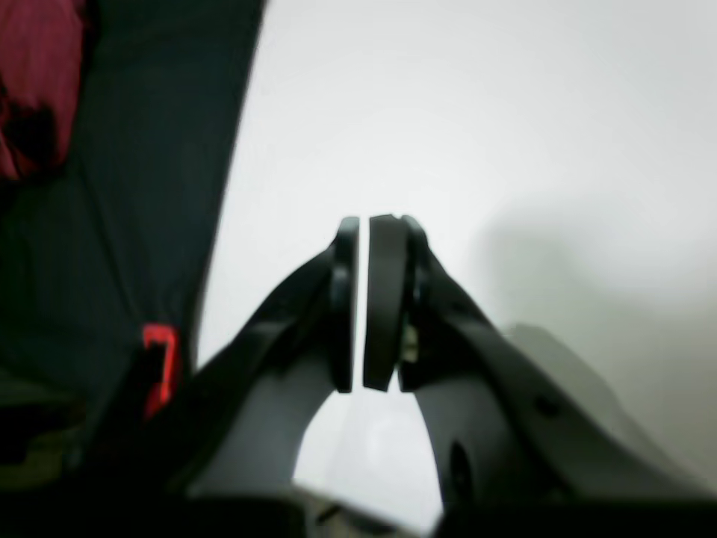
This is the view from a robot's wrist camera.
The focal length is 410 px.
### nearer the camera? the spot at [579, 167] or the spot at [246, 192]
spot at [579, 167]

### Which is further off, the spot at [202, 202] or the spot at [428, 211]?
spot at [202, 202]

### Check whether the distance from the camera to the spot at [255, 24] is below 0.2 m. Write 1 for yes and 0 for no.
0

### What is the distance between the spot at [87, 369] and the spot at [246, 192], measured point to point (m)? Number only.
0.180

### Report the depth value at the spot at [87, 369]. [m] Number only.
0.306

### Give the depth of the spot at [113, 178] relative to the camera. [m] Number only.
0.334

